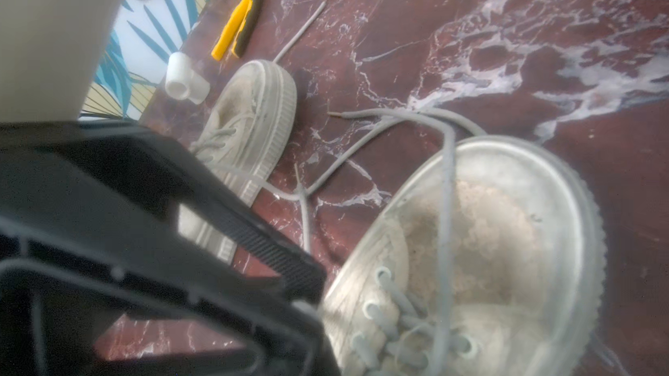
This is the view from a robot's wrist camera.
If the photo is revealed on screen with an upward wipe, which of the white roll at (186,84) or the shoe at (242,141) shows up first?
The shoe

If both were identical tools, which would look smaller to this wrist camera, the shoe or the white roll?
The white roll

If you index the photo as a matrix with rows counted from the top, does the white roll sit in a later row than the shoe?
No

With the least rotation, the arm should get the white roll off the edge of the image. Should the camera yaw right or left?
Right

